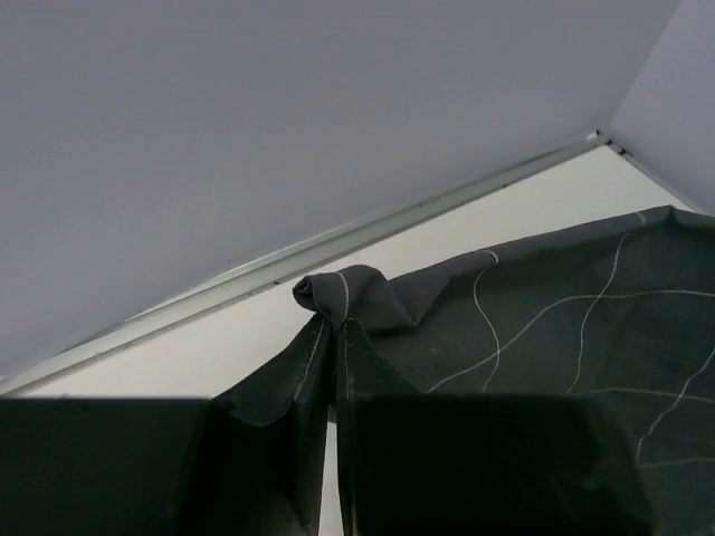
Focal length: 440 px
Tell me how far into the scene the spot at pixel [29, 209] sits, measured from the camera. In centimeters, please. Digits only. 36.4
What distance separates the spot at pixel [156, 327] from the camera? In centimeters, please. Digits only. 52.0
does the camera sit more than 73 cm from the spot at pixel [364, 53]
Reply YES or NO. NO
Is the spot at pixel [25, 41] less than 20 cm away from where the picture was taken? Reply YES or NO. NO
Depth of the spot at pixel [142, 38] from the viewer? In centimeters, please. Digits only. 31.1
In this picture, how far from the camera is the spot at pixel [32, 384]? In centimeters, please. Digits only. 47.9
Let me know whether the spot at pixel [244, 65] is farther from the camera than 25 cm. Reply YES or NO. YES
